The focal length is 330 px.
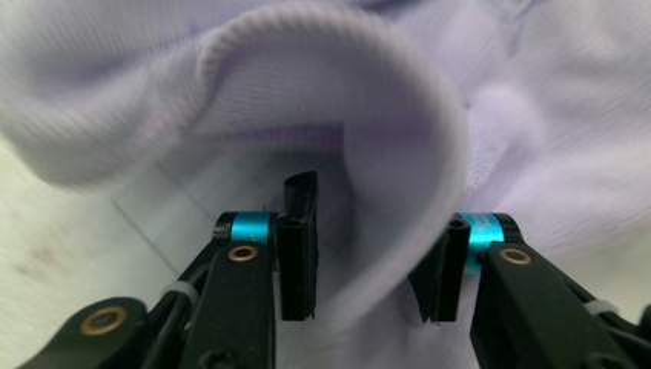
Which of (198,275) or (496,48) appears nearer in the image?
(198,275)

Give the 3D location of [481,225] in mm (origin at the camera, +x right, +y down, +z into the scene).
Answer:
(38, 10, 80)

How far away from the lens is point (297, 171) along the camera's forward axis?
11.1 centimetres

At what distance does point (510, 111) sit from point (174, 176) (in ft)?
0.41

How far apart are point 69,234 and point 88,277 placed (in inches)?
0.69

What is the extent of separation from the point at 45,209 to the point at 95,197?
0.69 inches

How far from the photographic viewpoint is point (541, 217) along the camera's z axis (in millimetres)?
96

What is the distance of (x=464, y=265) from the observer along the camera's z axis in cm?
7.8

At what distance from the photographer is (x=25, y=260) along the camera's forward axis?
110 mm

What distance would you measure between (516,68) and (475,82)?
1.8 cm

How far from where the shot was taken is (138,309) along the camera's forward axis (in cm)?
5.7

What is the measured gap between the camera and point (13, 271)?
0.11m

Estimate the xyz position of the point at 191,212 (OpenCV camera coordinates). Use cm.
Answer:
(-4.7, 1.0, 11.6)

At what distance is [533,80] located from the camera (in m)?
0.12

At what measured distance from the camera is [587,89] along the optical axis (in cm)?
12.1

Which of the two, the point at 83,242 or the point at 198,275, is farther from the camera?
the point at 83,242

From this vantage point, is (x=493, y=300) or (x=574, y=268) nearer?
(x=493, y=300)
